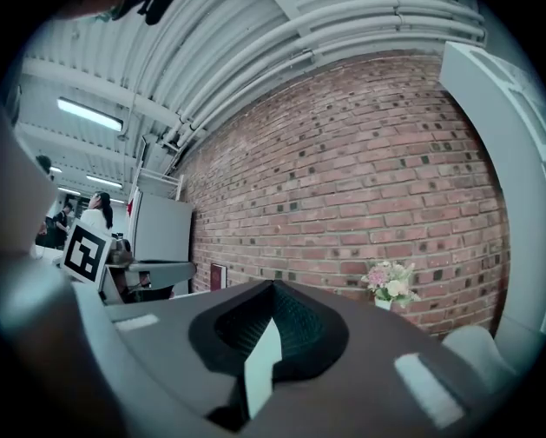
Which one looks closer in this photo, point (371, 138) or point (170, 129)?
point (371, 138)

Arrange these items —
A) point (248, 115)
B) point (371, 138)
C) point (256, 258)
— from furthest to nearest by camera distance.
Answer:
point (248, 115) > point (256, 258) > point (371, 138)

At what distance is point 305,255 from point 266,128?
0.916 meters

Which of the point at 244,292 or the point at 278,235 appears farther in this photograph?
the point at 278,235

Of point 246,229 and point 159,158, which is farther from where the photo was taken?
point 159,158

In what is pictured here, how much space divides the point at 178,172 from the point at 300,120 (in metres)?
2.392

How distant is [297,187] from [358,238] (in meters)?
0.377

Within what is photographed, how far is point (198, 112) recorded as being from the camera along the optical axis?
46.33 inches

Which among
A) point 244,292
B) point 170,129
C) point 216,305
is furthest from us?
point 170,129

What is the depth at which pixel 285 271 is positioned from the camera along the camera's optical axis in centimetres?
63.2

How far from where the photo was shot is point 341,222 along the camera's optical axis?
1.700 ft

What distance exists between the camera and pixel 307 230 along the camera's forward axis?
0.599 m

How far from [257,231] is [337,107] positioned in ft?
2.891

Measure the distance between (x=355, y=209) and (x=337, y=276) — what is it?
29.0cm

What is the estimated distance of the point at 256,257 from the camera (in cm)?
74.2

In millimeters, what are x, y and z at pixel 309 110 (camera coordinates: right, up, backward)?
(233, 691, -675)

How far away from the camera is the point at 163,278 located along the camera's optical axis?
138 millimetres

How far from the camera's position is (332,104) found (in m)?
0.591

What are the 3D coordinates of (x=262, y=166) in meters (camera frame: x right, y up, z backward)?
(-0.069, 0.345, -0.822)

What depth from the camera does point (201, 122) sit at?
1.232 metres

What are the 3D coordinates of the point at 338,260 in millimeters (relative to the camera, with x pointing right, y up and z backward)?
(275, -174, -502)

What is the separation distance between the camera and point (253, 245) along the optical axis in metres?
0.766

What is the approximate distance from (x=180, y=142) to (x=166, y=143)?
13.92 inches
